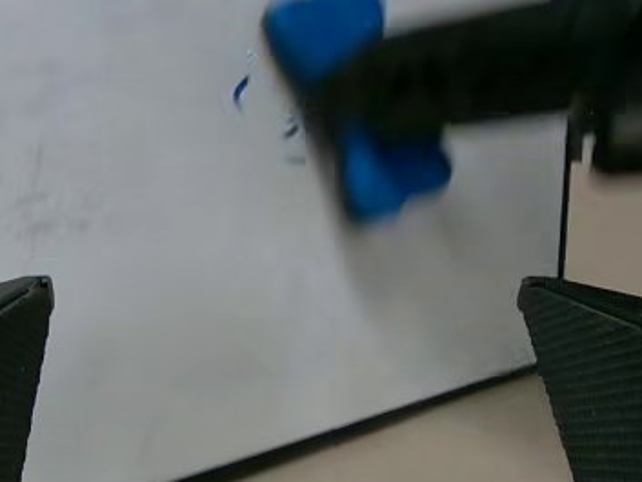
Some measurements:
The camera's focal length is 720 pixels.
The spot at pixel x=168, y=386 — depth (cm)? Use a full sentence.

The z-distance from the camera to the spot at pixel x=168, y=386 is 20.0 cm.

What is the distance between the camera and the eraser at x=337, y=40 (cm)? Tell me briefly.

The eraser at x=337, y=40 sits 20.2 cm from the camera.

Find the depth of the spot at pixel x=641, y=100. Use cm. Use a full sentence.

From the viewpoint of this photo, the spot at pixel x=641, y=100 is 15.9 cm away.

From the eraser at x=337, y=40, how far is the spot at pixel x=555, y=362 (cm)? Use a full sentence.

A straight line from the eraser at x=337, y=40 to the spot at pixel x=555, y=362 would be 12.7 cm long.

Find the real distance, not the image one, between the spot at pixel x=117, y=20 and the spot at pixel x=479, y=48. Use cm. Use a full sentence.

Between the spot at pixel x=117, y=20 and the spot at pixel x=479, y=48, the distance is 9.0 cm.

